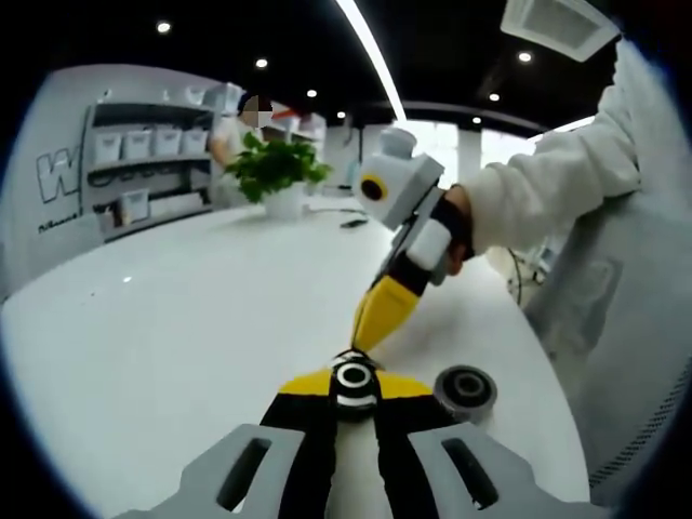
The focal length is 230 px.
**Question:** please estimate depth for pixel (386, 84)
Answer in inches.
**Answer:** 106.6

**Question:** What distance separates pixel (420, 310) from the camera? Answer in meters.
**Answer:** 0.231

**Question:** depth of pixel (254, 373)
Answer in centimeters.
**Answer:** 14.0

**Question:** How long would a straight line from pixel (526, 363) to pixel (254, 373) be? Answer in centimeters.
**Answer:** 21.7

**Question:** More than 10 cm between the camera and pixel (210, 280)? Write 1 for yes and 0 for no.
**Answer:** 1

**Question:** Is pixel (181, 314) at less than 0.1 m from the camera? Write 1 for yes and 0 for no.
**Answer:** 0

